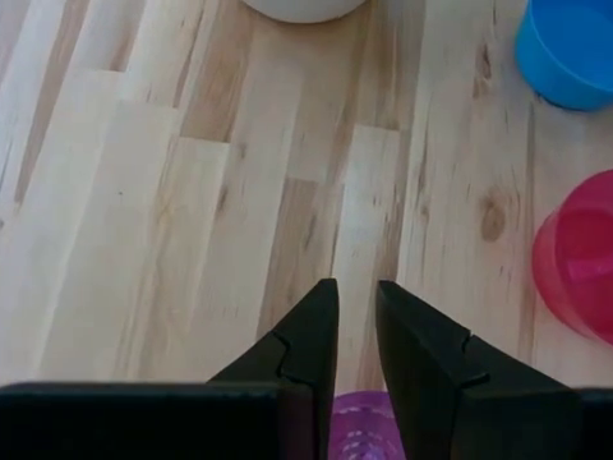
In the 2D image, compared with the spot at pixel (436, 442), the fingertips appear higher.
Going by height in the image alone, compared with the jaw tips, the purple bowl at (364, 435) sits lower.
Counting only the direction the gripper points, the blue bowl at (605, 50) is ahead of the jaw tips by 26 centimeters.
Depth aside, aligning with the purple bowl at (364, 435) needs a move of 2 centimeters right and 15 centimeters down.
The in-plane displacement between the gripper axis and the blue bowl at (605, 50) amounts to 22 centimeters right and 8 centimeters up.
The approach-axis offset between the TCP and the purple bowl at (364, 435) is 11 centimeters.
